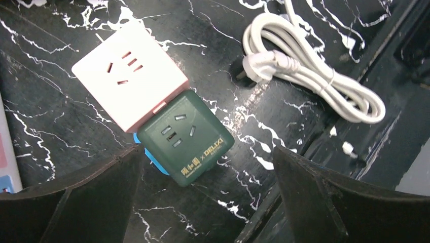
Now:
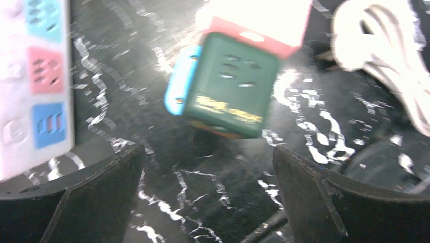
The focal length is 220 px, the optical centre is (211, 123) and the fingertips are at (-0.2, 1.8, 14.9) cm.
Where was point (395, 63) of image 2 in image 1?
[302, 68]
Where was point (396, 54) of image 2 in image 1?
[302, 60]
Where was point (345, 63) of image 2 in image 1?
[258, 78]
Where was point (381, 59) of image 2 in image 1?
[288, 68]
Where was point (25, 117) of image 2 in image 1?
out of view
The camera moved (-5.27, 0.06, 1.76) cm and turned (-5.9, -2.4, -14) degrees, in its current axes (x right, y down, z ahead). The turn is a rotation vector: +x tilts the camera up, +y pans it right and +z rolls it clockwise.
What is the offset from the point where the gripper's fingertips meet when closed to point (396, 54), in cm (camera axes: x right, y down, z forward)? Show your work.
In image 1: (302, 60)
Lens distortion: small
With the camera's turn undone = (302, 60) rotated by (5.9, 2.4, 14) degrees = (332, 60)
Disparity in x = 332 − 396 = -64 px
Pixels from centre = 332 − 211 = 121 px
Depth = (focal length × move right − pixels from centre × move ahead) / disparity = (220 × (-5.27) − 121 × 1.76) / (-64) = (-1159.4 − 212.96) / (-64) = -1372.36 / (-64) = 21.4 cm
Right of the camera ≈ 18.4 cm
Down from the camera ≈ -6.8 cm
From the fingertips = (right, down, depth) − fingertips = (18.4, -6.8, 21.4) − (-0.2, 1.8, 14.9) = (18.6, -8.6, 6.5) cm
Between the fingers? no
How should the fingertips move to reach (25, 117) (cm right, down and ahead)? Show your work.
In image 1: out of view, so can't triangulate
Depth by eye ≈ 15.2 cm
Right of the camera ≈ -13.1 cm
Down from the camera ≈ -0.4 cm
From the fingertips = (right, down, depth) − fingertips = (-13.1, -0.4, 15.2) − (-0.2, 1.8, 14.9) = (-12.9, -2.2, 0.3) cm
Between the fingers? no
